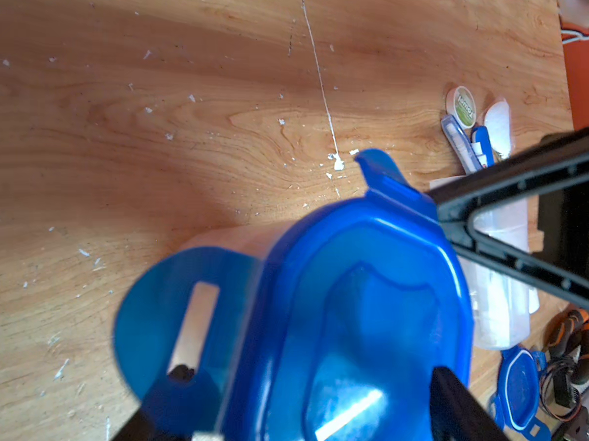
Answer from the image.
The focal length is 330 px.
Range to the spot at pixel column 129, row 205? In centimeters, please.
It's about 19.1 cm away.
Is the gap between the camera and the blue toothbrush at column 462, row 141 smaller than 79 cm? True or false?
true
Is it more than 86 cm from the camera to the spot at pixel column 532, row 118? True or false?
false
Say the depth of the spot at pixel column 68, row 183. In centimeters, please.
It's 17.7 cm away.
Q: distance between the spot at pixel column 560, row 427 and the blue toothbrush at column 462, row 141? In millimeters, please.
Roughly 396 mm.
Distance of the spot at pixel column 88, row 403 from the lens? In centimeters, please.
It's about 18.1 cm away.
